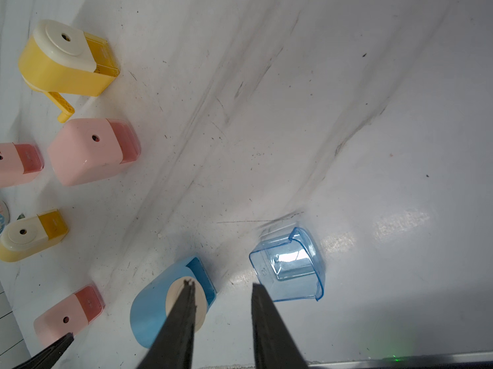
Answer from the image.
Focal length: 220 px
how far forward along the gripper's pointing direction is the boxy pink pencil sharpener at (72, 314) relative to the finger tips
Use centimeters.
16
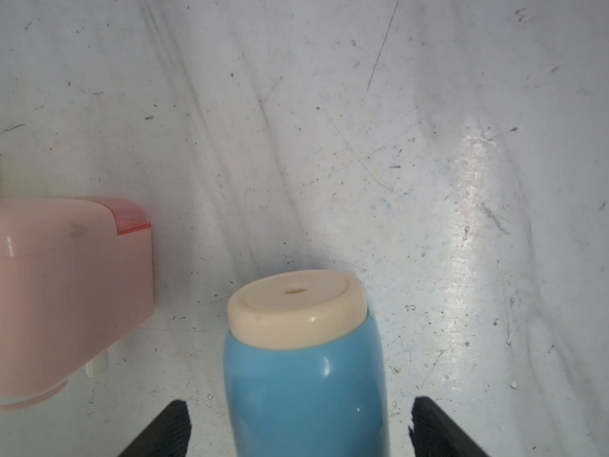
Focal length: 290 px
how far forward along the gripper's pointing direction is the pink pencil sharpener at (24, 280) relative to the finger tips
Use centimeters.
2
